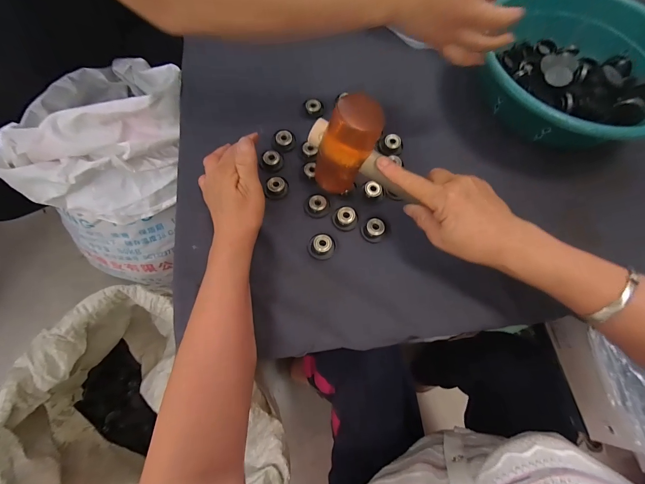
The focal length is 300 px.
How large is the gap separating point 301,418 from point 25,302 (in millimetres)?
953

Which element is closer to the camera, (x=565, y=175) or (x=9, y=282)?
(x=565, y=175)

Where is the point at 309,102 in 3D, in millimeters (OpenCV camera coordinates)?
(-19, -200, 429)

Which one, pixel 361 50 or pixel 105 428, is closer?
pixel 361 50

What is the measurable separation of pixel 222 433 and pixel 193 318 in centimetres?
10.6

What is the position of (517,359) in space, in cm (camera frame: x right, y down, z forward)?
(27.5, 16.5, 41.9)

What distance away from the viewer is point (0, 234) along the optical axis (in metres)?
0.909

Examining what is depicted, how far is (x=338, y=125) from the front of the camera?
11.77 inches

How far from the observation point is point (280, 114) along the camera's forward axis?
0.429 metres

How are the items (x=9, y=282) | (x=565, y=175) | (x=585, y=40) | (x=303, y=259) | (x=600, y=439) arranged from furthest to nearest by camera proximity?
(x=9, y=282)
(x=600, y=439)
(x=585, y=40)
(x=565, y=175)
(x=303, y=259)

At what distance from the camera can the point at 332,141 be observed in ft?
1.008

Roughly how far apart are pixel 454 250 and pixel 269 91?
325mm

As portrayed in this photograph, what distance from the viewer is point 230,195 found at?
0.309 metres

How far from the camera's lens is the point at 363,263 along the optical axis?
1.172 feet

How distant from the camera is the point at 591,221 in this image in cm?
39.3

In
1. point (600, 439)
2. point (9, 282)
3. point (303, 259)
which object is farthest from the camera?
point (9, 282)

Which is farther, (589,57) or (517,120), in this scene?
(589,57)

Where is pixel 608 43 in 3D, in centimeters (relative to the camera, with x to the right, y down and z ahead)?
(42.1, -29.2, 43.7)

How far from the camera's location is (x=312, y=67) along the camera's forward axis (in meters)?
0.416

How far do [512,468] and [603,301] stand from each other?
15.4cm

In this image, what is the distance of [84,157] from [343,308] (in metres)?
0.457

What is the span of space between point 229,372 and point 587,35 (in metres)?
0.672

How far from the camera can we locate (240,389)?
0.932ft
